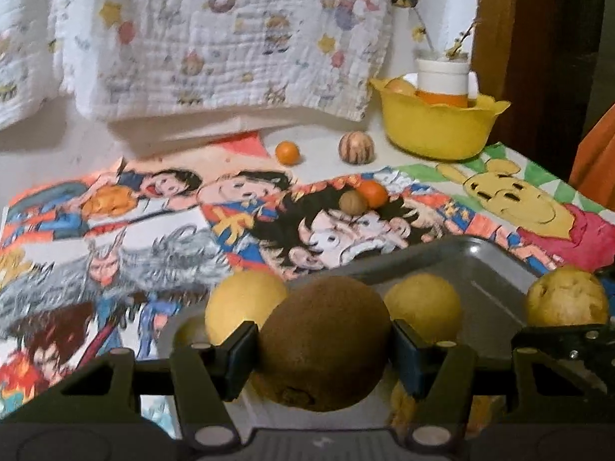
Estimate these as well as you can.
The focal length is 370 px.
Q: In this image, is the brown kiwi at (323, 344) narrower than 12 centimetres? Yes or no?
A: Yes.
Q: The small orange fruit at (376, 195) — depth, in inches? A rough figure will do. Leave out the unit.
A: 15
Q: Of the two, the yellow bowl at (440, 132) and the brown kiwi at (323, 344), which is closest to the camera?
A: brown kiwi
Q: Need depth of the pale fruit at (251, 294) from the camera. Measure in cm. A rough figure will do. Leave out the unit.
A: 21
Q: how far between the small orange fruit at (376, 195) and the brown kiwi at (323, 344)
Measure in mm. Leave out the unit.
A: 282
